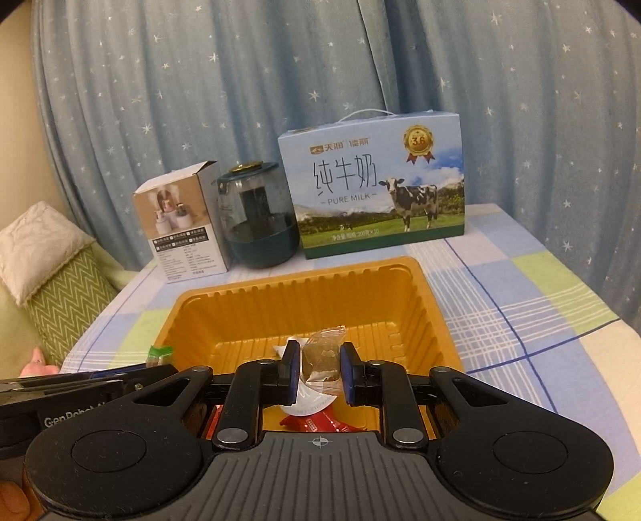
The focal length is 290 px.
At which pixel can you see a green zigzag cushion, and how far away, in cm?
(67, 297), 82.8 cm

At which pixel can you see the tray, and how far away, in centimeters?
(400, 317), 30.5 centimeters

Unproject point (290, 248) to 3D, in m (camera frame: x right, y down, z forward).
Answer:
(-0.047, -0.047, 0.489)

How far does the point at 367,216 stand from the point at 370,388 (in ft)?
1.274

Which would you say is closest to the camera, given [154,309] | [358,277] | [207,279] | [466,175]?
[358,277]

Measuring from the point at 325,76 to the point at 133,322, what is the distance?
1.908 feet

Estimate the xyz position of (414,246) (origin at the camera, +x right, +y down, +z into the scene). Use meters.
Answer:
(0.154, -0.050, 0.465)

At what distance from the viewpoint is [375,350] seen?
0.972 feet

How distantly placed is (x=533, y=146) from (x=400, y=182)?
0.373 m

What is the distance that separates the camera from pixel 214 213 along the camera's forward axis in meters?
0.478

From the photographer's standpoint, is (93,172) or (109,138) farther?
(93,172)

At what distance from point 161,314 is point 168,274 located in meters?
0.105

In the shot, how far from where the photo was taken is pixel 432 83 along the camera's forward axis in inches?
19.31

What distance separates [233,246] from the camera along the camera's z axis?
474 mm

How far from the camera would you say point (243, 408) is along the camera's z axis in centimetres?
6.8

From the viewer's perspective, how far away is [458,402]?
6.7cm

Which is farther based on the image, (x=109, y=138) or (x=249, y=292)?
(x=109, y=138)

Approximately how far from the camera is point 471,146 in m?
0.547

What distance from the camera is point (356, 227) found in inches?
18.23
